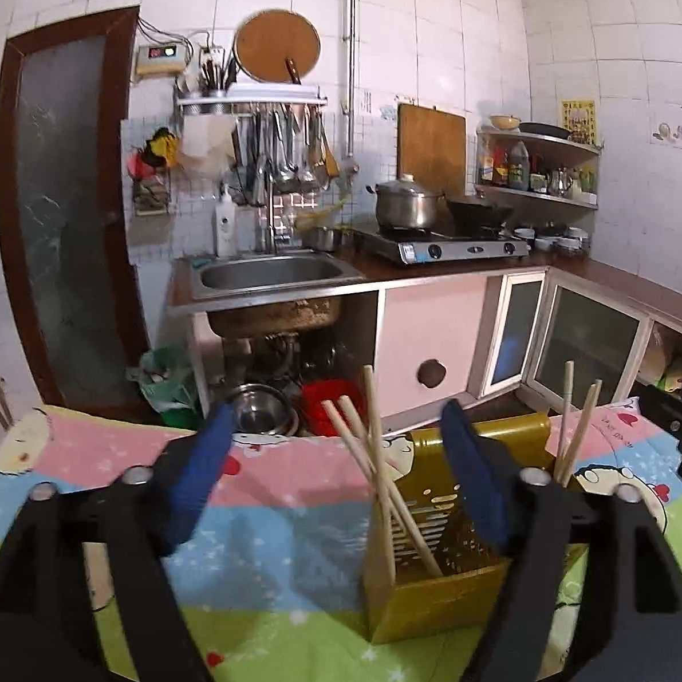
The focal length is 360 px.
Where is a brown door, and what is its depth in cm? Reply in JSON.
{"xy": [66, 227], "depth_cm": 109.5}
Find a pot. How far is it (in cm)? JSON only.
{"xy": [405, 204], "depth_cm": 121.9}
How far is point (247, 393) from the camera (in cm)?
122.2
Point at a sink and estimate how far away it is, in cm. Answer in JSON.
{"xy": [272, 272], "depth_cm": 115.0}
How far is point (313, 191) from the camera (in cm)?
140.3
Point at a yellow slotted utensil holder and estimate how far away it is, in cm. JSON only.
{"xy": [441, 582], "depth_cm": 13.9}
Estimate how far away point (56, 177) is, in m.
1.004
